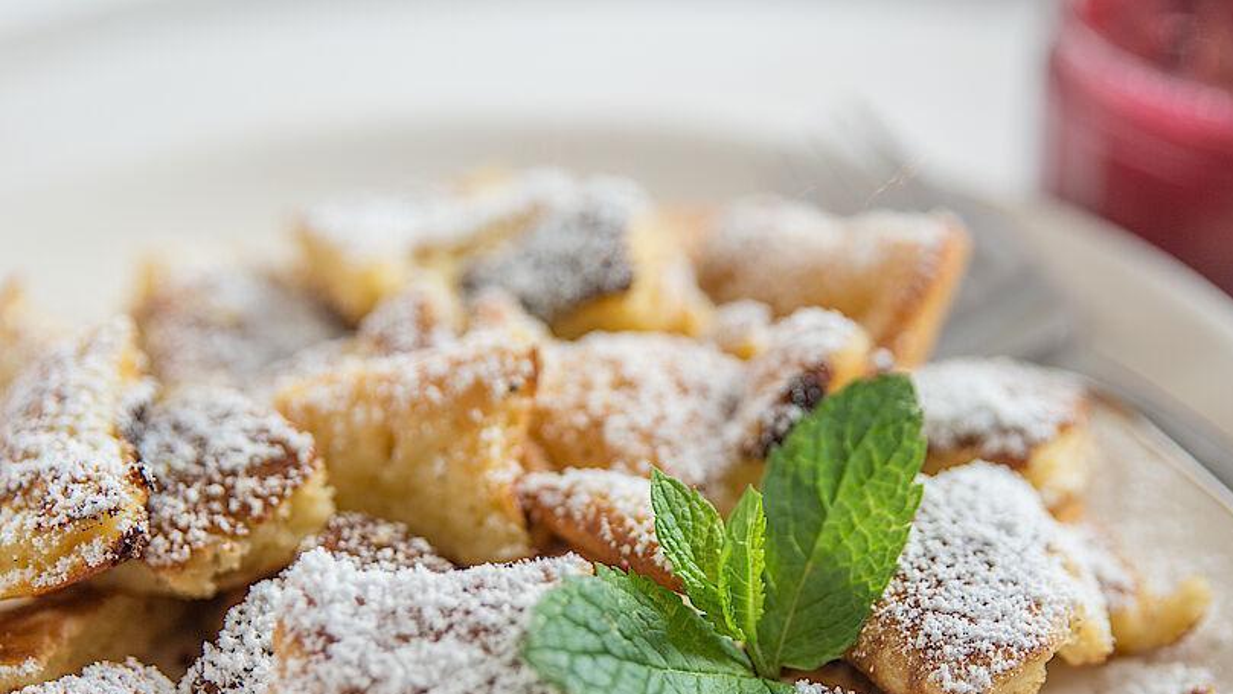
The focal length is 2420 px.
Operator: Estimate, in the real 3D scene, the distance from the mint leaf located at (837, 519) to the mint sprig located at (746, 580).
Robot: 1.8 cm
Operator: width of the mint leaf located at (837, 519)?
Robot: 2.0 cm
Operator: Please tell me how long the mint leaf located at (837, 519) is.
Robot: 4.1 cm
